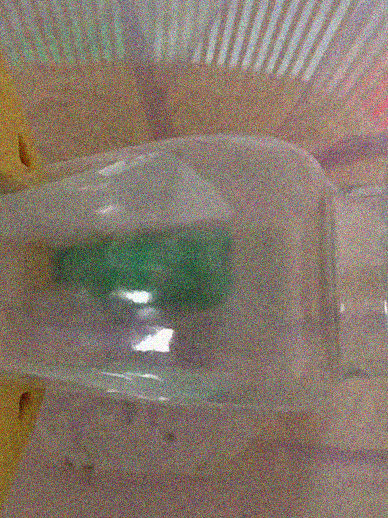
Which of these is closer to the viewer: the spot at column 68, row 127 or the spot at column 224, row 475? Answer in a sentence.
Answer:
In the depth comparison of the spot at column 68, row 127 and the spot at column 224, row 475, the closer one is the spot at column 68, row 127.
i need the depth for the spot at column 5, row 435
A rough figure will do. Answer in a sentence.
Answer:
The camera is separated from the spot at column 5, row 435 by 7cm.
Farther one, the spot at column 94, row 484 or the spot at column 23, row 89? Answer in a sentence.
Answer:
Of the pair the spot at column 94, row 484 and the spot at column 23, row 89, the one farther out is the spot at column 94, row 484.
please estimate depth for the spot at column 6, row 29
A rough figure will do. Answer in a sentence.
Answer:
In this image, the depth of the spot at column 6, row 29 is roughly 17cm.
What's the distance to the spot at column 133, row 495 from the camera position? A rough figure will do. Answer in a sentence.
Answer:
The camera sees the spot at column 133, row 495 at a depth of 30cm.
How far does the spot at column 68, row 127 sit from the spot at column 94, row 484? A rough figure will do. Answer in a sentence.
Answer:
The Euclidean distance from the spot at column 94, row 484 to the spot at column 68, row 127 measures 24cm.
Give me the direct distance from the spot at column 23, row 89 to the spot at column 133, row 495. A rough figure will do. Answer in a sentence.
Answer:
A straight line from the spot at column 23, row 89 to the spot at column 133, row 495 would be 25cm long.
